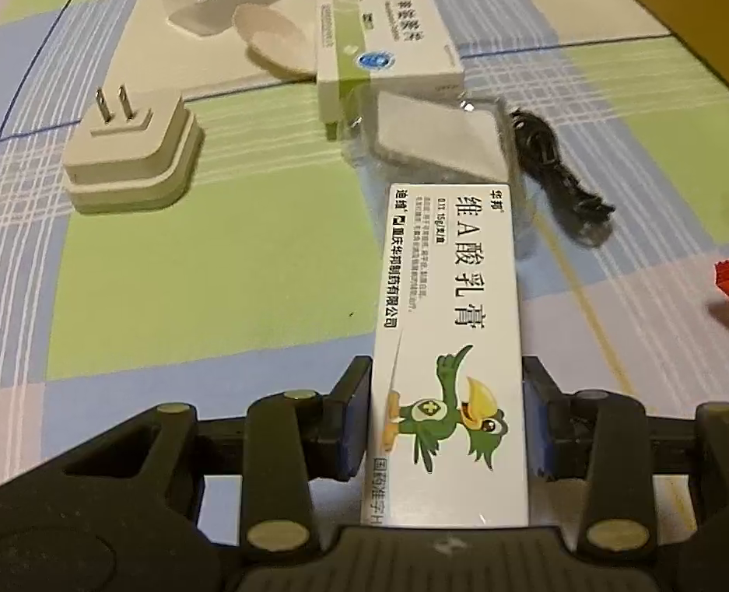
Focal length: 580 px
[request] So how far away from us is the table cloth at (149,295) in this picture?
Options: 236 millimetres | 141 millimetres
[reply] 236 millimetres
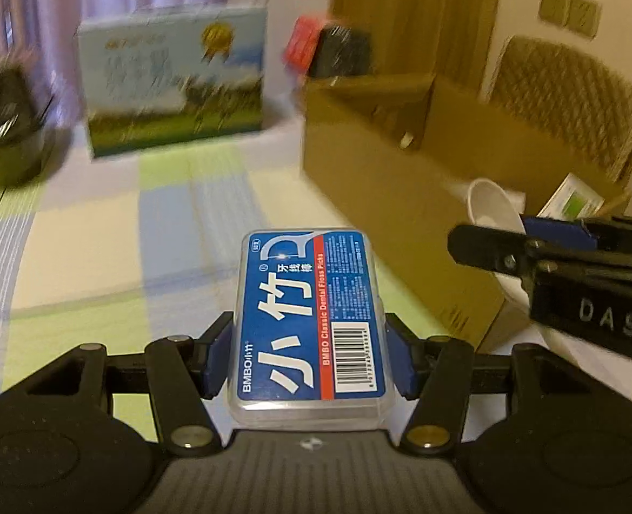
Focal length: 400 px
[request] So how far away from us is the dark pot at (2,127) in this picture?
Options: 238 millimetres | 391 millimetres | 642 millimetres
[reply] 391 millimetres
